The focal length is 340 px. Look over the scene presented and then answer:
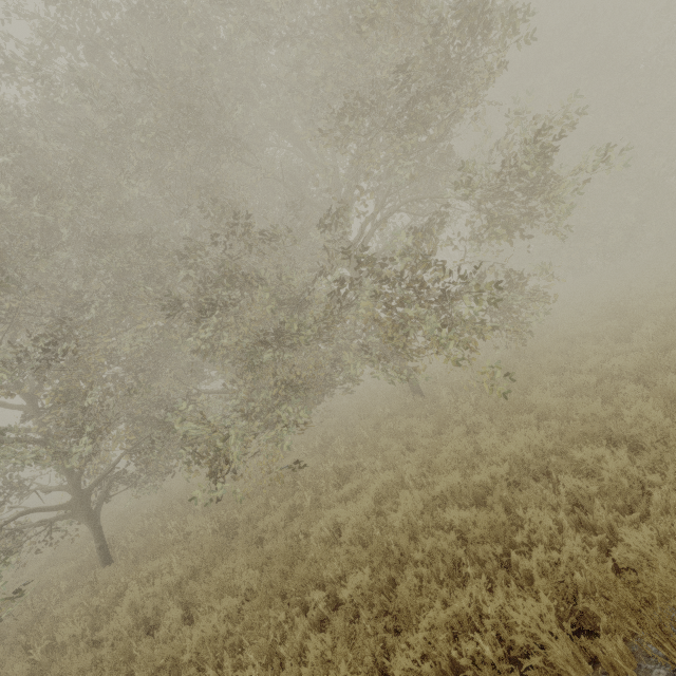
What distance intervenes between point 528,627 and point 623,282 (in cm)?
1661

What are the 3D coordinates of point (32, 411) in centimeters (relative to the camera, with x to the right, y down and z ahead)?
(-816, 196, 902)

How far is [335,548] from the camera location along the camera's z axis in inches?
214

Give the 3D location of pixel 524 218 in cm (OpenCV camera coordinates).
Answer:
(495, -318, 898)

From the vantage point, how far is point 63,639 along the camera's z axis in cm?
619

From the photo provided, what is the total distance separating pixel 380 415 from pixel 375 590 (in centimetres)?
627

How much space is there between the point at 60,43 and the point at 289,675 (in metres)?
13.9

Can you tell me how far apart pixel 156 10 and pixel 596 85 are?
19.2m

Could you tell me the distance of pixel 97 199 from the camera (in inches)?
336

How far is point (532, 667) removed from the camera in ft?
10.8

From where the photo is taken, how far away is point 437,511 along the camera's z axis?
543cm

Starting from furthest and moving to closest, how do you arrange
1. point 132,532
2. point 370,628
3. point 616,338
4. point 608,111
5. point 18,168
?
point 608,111 → point 132,532 → point 616,338 → point 18,168 → point 370,628

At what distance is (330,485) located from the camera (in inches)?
308

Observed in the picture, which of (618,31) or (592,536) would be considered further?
(618,31)

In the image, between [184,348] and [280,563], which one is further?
[184,348]

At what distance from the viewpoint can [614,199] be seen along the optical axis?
669 inches

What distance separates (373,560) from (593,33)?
73.5 feet

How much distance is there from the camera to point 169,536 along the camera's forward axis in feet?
28.8

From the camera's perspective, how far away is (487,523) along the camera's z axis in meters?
4.49

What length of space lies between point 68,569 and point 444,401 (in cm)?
1198

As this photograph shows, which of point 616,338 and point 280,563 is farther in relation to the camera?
point 616,338

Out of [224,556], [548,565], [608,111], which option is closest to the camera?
[548,565]

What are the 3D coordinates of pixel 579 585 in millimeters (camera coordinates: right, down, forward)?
(2491, 2556, 3488)
